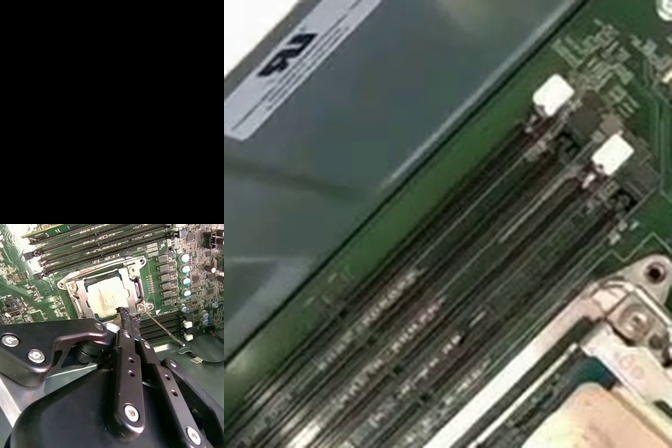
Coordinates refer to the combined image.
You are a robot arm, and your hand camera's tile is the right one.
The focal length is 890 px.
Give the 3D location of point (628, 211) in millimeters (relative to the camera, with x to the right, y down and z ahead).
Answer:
(47, -3, 228)

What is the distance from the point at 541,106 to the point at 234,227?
8.4cm

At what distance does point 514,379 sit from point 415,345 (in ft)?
0.09

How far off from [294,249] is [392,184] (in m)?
0.04

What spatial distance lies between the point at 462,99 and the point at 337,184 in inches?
1.81

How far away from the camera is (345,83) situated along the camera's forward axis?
152 millimetres

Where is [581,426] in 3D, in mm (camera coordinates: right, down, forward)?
(34, 51, 221)

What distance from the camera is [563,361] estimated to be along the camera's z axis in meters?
0.23

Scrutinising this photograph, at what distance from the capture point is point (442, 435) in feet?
0.77

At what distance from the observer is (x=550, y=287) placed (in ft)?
0.75

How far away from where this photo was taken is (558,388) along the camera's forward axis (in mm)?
226

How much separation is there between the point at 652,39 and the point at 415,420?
11.7 cm

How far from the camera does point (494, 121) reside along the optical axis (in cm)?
23.4

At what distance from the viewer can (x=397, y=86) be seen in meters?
0.17

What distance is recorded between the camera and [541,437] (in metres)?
0.22

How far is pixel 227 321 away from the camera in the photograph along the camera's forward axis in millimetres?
227

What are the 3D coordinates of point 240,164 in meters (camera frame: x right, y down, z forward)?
(-0.033, -0.009, 0.145)

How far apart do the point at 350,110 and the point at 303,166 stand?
1.4 centimetres
